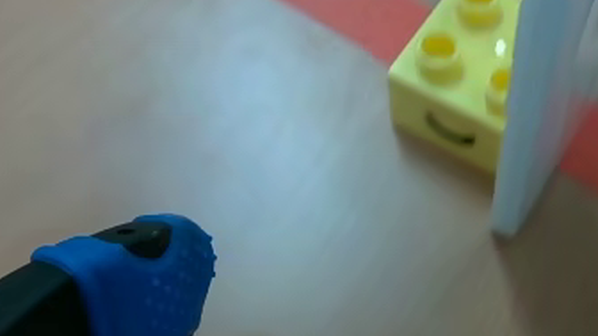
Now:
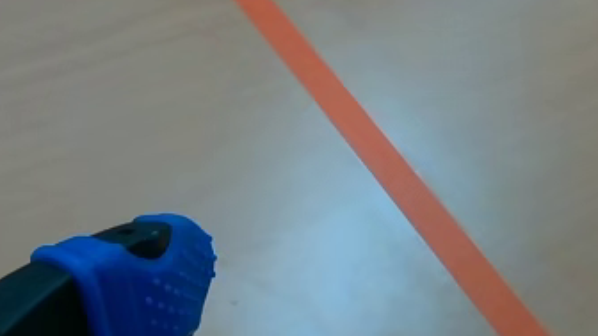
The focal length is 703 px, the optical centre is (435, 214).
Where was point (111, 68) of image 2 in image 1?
out of view
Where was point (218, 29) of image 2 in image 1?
out of view
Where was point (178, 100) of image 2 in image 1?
out of view
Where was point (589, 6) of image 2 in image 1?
out of view
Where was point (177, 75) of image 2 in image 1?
out of view
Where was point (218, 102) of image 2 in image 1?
out of view
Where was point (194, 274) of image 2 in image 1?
on the gripper
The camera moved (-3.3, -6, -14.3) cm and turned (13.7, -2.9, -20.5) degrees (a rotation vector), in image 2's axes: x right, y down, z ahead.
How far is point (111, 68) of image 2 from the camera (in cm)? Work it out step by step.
Same point in image 1: out of view, so can't triangulate
Depth by eye ≈ 35.7 cm
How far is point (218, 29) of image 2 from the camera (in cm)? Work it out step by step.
Same point in image 1: out of view, so can't triangulate
Depth by eye ≈ 38.2 cm
